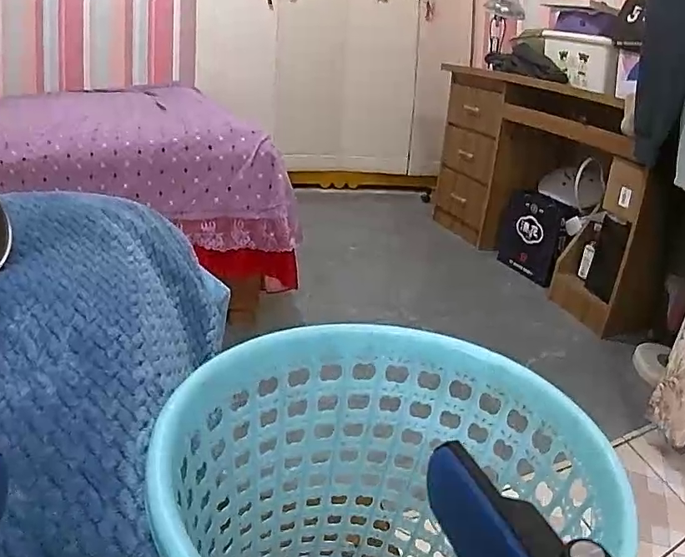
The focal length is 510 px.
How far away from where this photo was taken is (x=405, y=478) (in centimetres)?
37.0

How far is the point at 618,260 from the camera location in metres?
1.49

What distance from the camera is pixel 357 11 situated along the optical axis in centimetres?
242.3

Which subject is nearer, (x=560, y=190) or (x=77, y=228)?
(x=77, y=228)

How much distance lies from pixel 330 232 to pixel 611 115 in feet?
3.93

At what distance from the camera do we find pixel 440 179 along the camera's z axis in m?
2.37

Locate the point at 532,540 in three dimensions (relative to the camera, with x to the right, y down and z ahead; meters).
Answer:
(0.036, 0.044, 0.078)

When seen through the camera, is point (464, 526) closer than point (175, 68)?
Yes

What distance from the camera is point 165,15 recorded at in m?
2.58

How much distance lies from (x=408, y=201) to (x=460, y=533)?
2.66 metres

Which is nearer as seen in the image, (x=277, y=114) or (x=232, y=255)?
(x=232, y=255)

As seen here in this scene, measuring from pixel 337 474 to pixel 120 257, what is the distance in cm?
25.0

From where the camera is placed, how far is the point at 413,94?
2.72m

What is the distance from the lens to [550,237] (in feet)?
6.01

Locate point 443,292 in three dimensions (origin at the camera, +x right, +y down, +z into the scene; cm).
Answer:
(33.9, 4.5, 169.7)

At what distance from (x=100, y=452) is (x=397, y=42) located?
2756 mm

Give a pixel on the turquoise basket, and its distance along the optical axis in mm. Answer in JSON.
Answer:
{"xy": [380, 357], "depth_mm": 345}

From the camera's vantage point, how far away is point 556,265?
1.75 m
